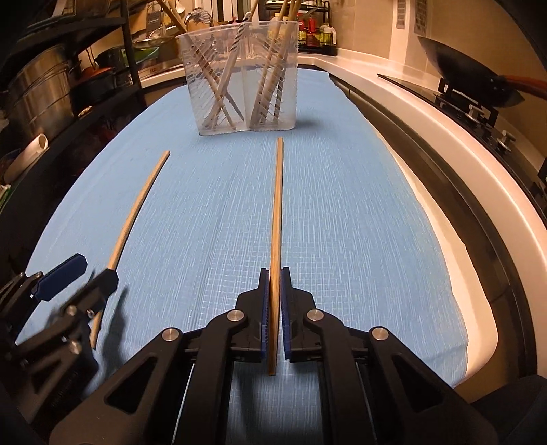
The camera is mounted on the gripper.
Determine whether the surface at (432, 301) or the surface at (404, 251) is closer to the camera.
surface at (432, 301)
Determine whether the surface at (157, 137) or the surface at (422, 214) is closer to the camera.
surface at (422, 214)
Determine whether the surface at (428, 222) or the surface at (178, 61) is closer to the camera.
surface at (428, 222)
Tell me the distance from the viewpoint to the surface at (350, 260). In cm, please. Just the number.
13.6
In three-dimensional space, how far apart are the surface at (404, 251) and the surface at (178, 61), in cm? Just the number.
161.6
I need the actual distance from the surface at (422, 214) to the surface at (432, 301), not the on-screen one. In cm, please. Just the number.
8.7
